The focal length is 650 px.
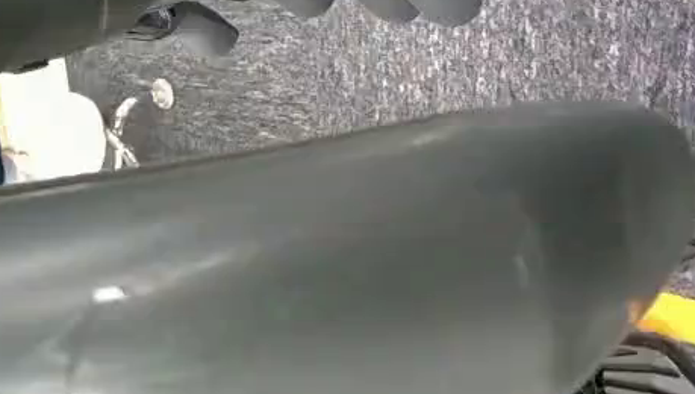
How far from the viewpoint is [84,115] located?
103.3 cm

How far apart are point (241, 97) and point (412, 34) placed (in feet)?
0.932

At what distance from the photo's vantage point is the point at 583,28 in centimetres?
57.5

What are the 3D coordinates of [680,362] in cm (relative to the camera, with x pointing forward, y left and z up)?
(60.9, -30.4, -15.1)

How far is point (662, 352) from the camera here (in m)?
0.609

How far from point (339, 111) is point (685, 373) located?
442 millimetres

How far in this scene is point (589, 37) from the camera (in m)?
0.573

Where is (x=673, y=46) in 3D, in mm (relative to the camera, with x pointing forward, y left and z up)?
(535, -264, 123)

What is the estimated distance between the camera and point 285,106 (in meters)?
0.820

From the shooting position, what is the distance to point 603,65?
1.885 ft

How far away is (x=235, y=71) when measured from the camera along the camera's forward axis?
85.8cm

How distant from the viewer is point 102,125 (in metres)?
1.039

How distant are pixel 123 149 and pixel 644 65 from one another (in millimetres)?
800

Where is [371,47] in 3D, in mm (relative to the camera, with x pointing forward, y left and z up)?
(715, -26, 165)

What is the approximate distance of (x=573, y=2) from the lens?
573mm
